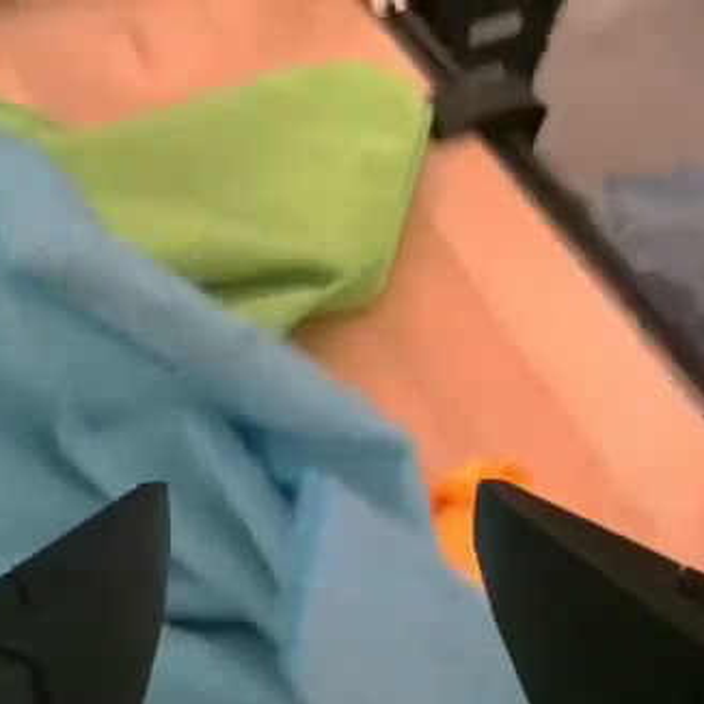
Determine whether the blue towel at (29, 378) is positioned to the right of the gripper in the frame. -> Nope
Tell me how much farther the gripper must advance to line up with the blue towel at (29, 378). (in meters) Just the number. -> 0.101
